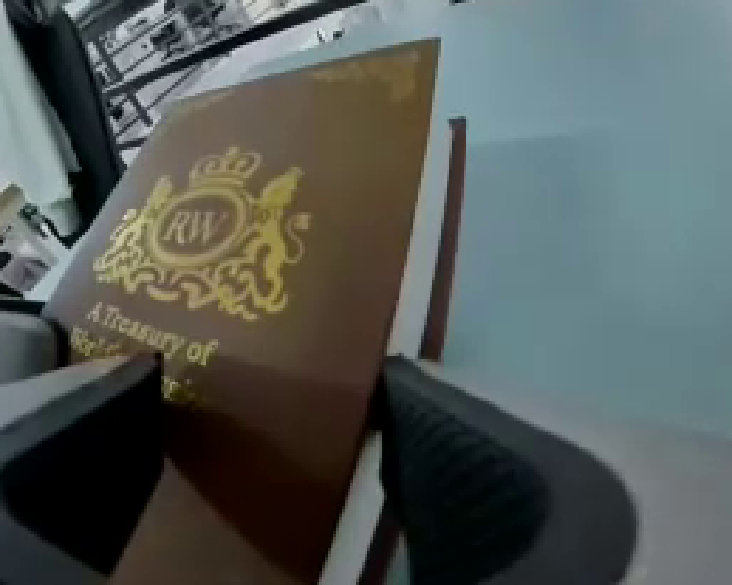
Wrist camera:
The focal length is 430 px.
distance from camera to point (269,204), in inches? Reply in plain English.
Point (269,204) appears at a camera distance of 5.1 in.

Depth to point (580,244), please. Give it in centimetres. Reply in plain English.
The camera sees point (580,244) at a depth of 22.3 cm.

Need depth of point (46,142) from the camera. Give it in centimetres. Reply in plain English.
The distance between the lens and point (46,142) is 59.7 cm.

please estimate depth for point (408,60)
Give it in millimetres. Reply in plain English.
From where the picture was taken, point (408,60) is about 128 mm away.

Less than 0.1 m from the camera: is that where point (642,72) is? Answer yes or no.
No

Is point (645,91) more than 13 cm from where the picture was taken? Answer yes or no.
Yes

